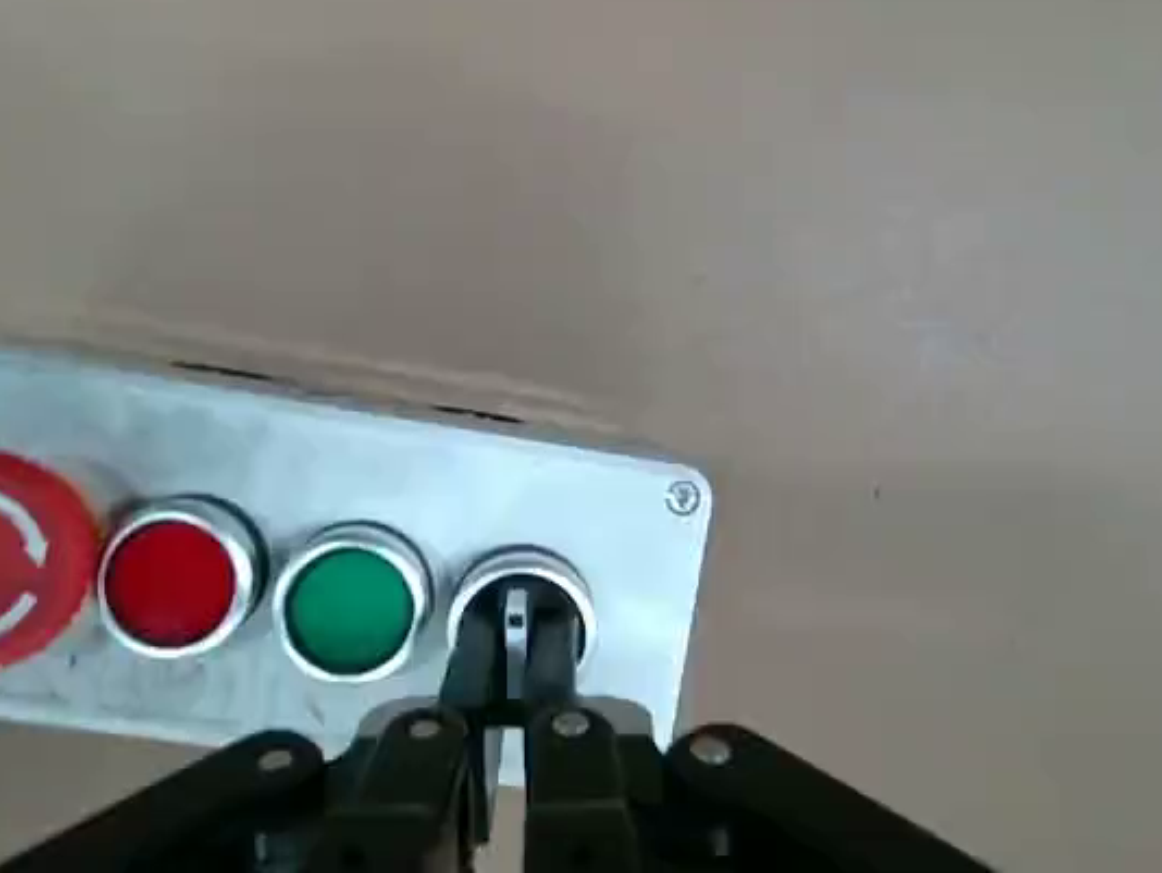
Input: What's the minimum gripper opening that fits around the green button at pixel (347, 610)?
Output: ~2.3 cm
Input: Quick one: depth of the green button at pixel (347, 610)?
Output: ~15.6 cm
